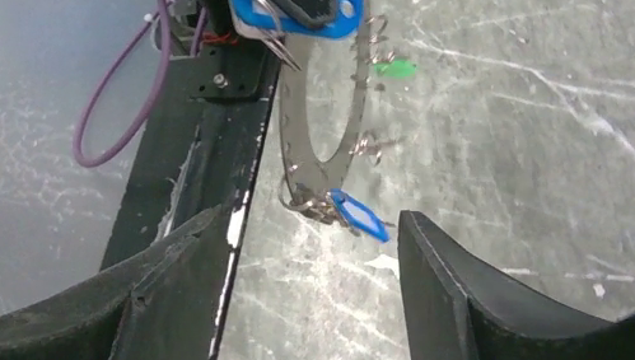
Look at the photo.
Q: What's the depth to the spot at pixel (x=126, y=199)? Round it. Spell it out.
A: forty-eight centimetres
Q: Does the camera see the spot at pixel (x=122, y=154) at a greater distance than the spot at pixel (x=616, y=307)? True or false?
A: true
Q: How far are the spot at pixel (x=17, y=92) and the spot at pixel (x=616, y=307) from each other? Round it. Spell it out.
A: fifty-nine centimetres
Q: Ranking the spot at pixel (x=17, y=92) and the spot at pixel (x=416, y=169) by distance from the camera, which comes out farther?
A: the spot at pixel (x=17, y=92)
